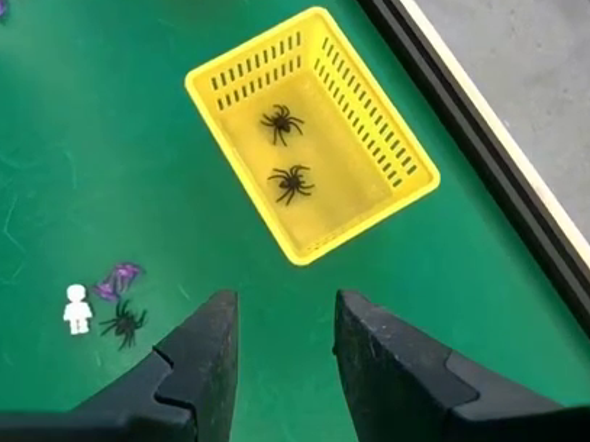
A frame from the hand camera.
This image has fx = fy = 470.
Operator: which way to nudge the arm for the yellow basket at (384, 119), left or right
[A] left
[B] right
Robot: B
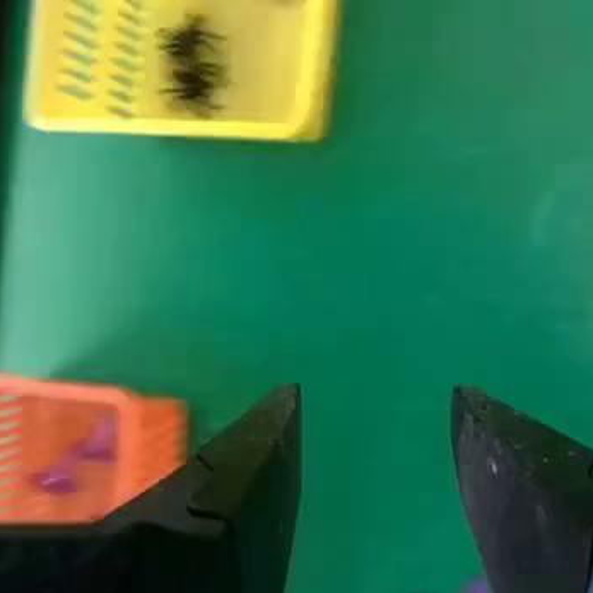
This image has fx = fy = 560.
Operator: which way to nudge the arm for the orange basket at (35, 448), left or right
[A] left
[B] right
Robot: A
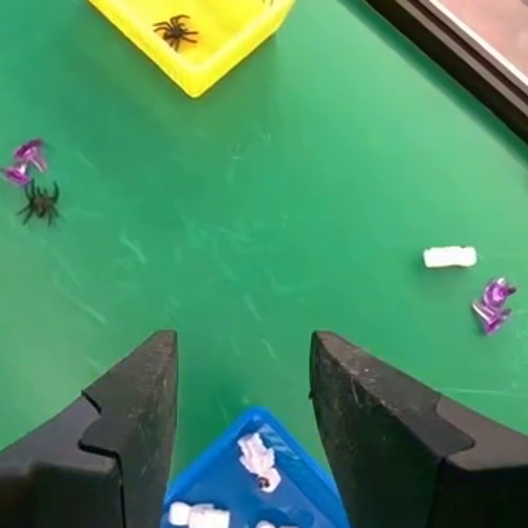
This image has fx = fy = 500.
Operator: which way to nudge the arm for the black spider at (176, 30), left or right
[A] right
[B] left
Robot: B
